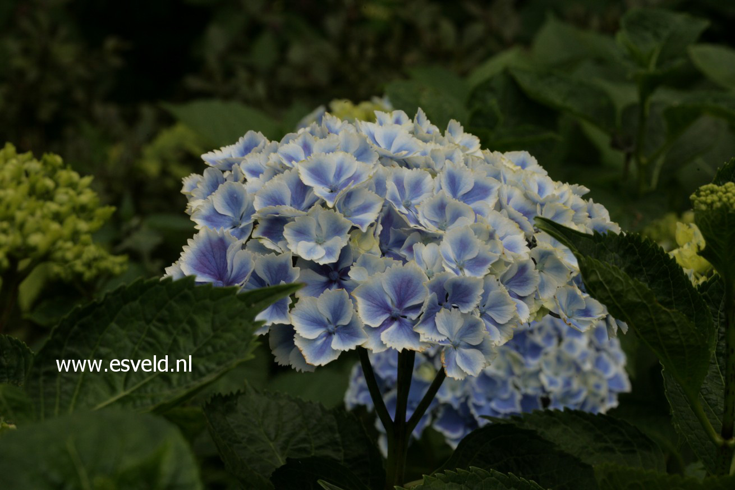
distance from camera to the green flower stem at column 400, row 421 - 46.3 centimetres
